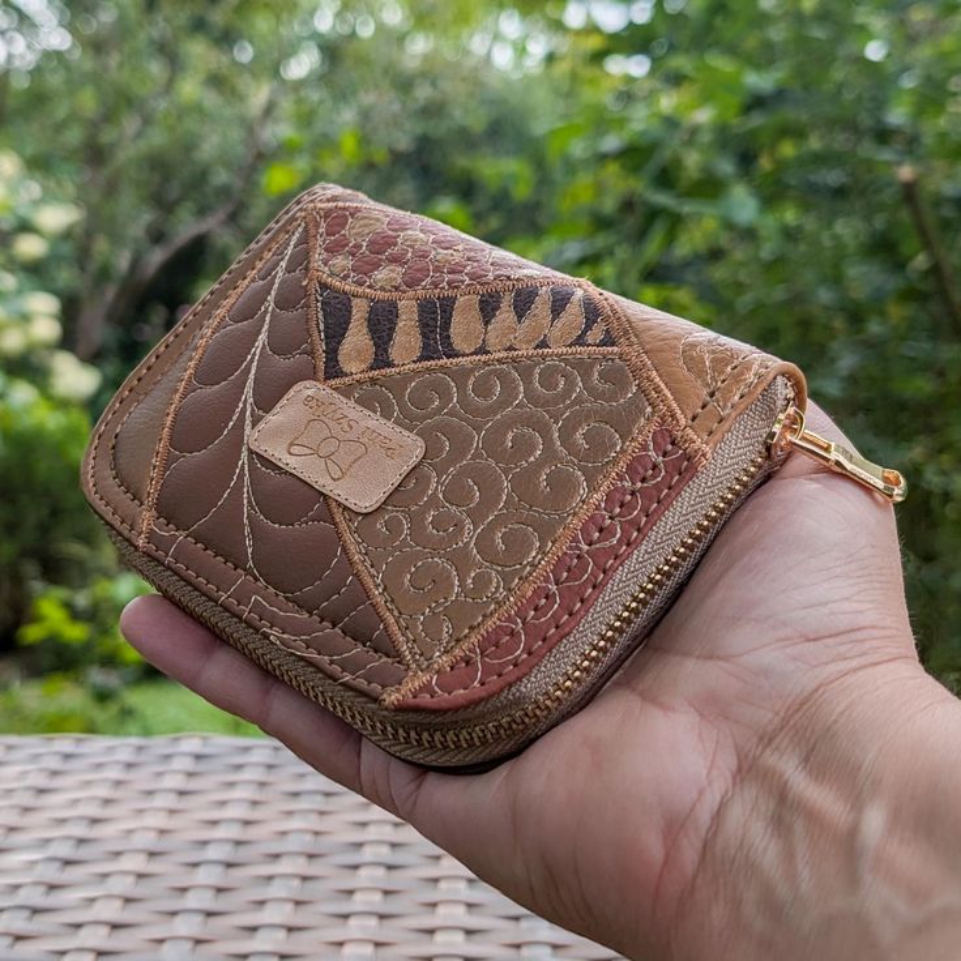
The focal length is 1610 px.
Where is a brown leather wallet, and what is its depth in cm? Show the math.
Location: (436, 472)
Edges: (90, 452), (893, 491)
Span in the image = √((893 − 90)² + (491 − 452)²) = 804 px
Actual span ≈ 12.8 cm
Distance from the camera = focal length × actual span ÷ span in the image = 1610 × 12.8 ÷ 804 = 25.6 cm
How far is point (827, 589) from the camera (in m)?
0.25
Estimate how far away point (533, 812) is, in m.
0.24
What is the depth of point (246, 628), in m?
0.26
